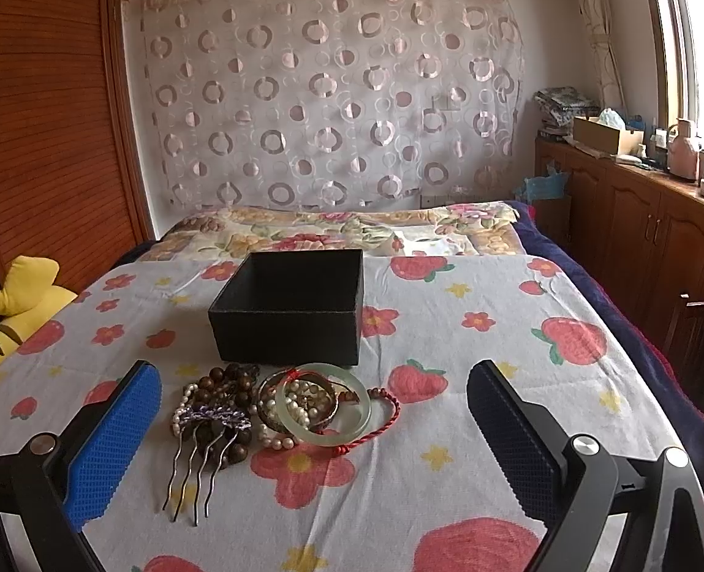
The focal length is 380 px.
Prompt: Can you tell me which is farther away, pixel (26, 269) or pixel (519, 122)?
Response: pixel (519, 122)

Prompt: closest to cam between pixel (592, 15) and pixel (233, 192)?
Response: pixel (592, 15)

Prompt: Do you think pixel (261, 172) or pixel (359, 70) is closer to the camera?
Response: pixel (359, 70)

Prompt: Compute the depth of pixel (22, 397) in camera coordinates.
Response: 26 cm

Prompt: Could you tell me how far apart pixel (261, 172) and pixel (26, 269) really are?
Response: 172 cm

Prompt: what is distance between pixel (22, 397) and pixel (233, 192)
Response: 208 cm

